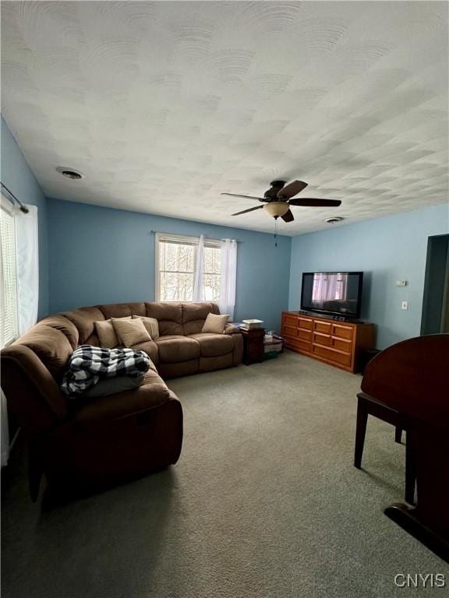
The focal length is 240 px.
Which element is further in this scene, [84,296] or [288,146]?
[84,296]

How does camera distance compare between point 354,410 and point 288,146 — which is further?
point 354,410

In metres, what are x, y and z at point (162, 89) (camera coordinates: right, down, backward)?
(-0.35, -1.19, -1.34)

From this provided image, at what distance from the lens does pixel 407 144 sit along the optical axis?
1.82 metres

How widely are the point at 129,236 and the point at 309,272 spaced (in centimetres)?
358

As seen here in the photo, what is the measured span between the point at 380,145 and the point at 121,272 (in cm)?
364

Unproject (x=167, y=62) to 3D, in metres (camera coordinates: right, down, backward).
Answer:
(-0.28, -1.16, -1.17)

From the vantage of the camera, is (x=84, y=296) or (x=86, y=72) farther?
(x=84, y=296)

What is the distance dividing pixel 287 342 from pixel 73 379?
13.6 feet

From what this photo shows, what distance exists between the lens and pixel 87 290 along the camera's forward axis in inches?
144

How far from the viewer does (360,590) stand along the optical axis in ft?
3.47

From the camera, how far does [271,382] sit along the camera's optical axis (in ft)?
10.8

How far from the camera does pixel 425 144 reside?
5.96 ft

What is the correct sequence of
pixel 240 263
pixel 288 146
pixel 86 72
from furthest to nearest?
pixel 240 263, pixel 288 146, pixel 86 72

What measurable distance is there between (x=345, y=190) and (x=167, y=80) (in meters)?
2.26

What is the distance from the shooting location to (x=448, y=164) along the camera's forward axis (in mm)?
2117

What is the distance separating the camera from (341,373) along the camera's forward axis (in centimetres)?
372

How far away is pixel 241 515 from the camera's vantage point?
1.38 metres

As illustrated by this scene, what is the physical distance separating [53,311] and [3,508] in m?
2.64

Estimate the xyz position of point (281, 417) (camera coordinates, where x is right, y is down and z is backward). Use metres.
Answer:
(0.59, 1.22, -2.43)

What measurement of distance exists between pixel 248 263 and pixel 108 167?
3204 mm

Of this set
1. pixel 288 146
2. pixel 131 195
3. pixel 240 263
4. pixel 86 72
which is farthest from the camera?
pixel 240 263

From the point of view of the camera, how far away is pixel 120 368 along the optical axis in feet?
5.26
